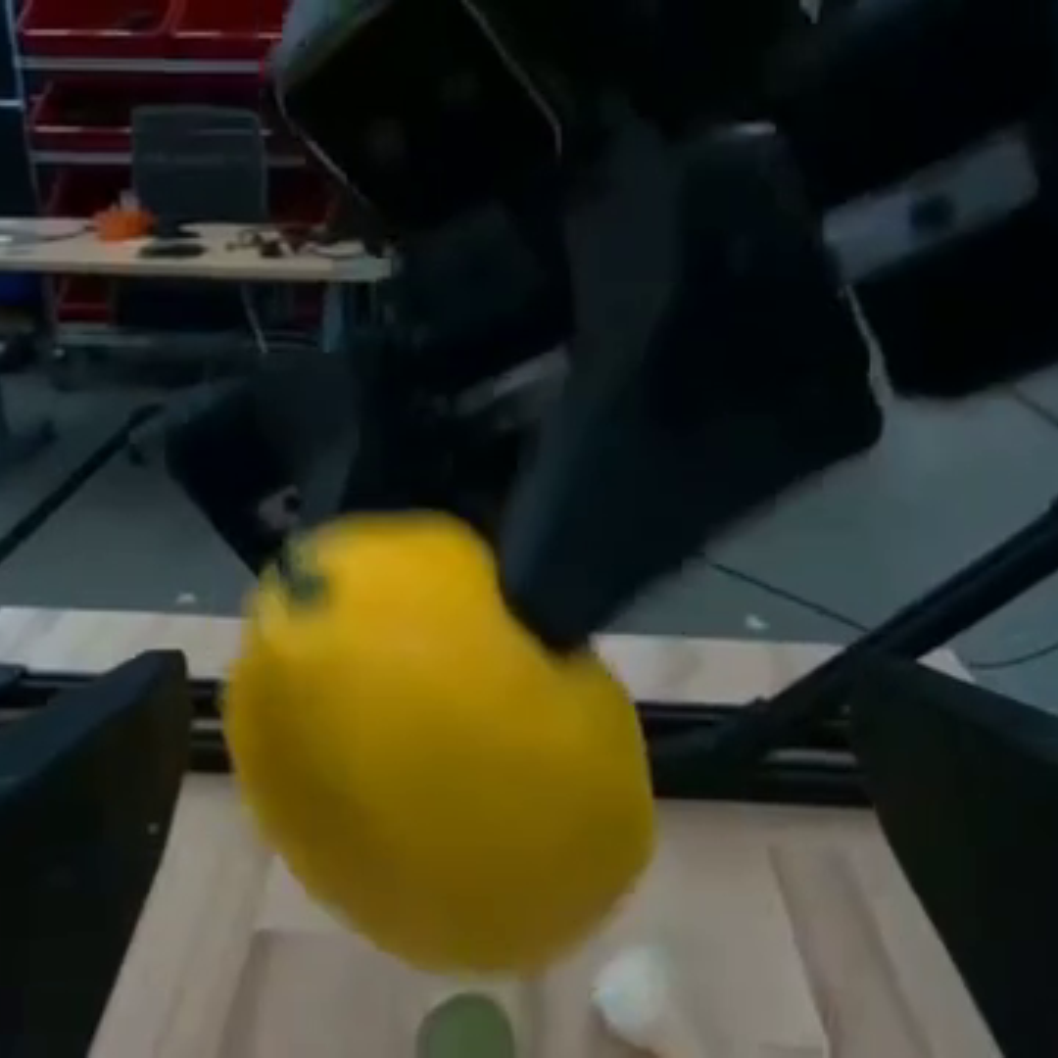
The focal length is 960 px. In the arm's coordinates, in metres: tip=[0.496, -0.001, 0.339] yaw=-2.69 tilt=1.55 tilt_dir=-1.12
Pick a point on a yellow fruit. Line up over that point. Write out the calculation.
Yellow fruit: at (436, 745)
Spot straight below the gripper: (541, 704)
Gap right in the picture ≈ -0.013 m
Gap up in the picture ≈ -0.008 m
Picture right, in the arm's axes = (cos(yaw), sin(yaw)) = (cos(-2.69), sin(-2.69)) = (-0.900, -0.436)
Picture up, in the arm's axes = (-sin(yaw), cos(yaw)) = (0.436, -0.900)
Move = gap right × picture right + gap up × picture up = -0.013 × (-0.900, -0.436) + (-0.008) × (0.436, -0.900) = (0.008, 0.013) m
Target = tip + move = (0.496, -0.001) + (0.008, 0.013) = (0.504, 0.012) m
Distance to move = √(0.008² + 0.013²) = 0.015 m
Lined up already (within 0.02 m)? 0.015 < 0.02, so yes
